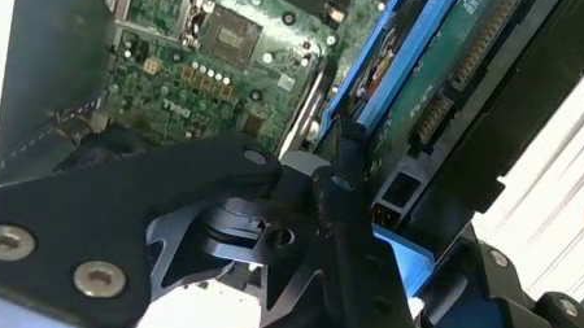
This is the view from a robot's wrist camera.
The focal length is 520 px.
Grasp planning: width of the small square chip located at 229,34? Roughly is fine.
0.04 metres
